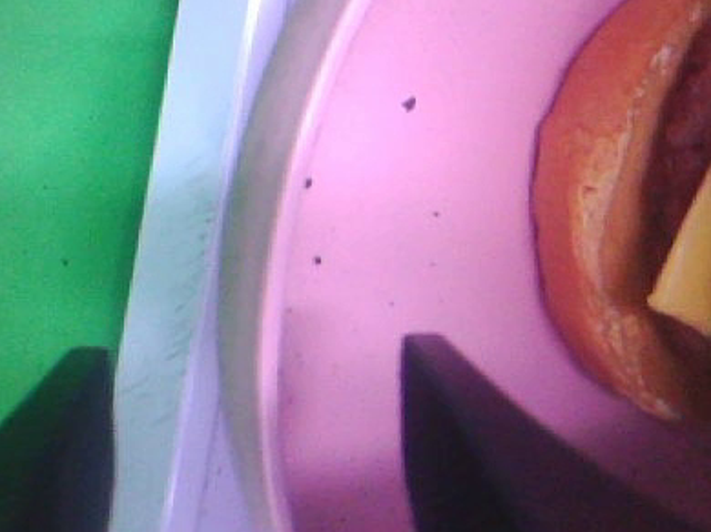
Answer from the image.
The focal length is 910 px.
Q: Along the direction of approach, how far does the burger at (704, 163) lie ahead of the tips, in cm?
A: About 6.0 cm
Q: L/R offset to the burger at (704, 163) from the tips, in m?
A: 0.079 m right
